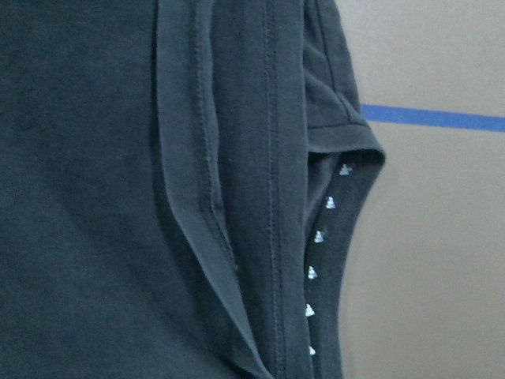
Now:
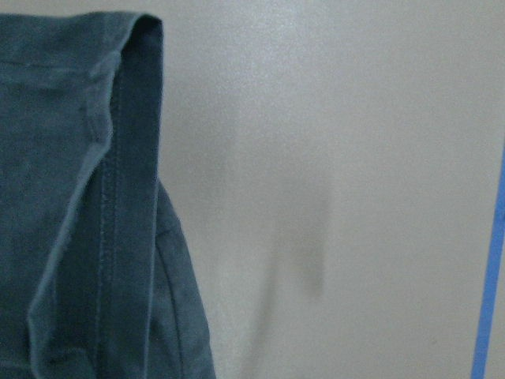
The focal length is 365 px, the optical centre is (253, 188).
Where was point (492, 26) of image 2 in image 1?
out of view
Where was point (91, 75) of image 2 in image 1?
out of view
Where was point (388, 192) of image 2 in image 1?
out of view
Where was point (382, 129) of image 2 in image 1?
out of view
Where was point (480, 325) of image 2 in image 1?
out of view
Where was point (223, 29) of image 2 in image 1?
out of view
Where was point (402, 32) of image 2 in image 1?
out of view
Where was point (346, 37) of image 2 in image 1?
out of view
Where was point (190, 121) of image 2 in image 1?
out of view
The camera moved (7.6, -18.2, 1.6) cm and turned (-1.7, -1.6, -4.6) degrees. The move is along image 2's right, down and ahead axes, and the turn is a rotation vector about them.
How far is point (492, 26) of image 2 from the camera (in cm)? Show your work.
In image 1: out of view, so can't triangulate
Depth ~ 23.4 cm
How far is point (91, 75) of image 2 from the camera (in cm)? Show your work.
In image 1: out of view, so can't triangulate
Depth ~ 15.5 cm
